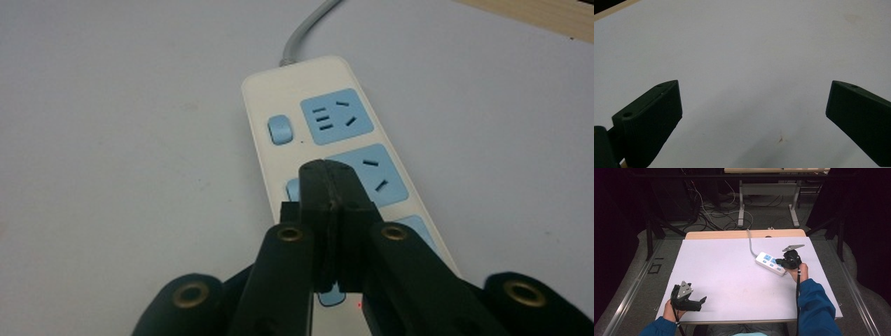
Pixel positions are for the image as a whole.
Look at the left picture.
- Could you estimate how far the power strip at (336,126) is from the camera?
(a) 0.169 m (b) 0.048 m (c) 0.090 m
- a
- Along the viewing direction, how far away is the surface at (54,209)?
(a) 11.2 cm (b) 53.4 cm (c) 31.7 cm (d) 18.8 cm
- d
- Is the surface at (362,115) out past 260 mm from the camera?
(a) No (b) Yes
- a
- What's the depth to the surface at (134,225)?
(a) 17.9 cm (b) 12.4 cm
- a
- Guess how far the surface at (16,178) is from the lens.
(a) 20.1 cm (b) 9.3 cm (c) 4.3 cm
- a
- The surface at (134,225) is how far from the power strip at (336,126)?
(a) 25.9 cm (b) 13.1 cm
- b
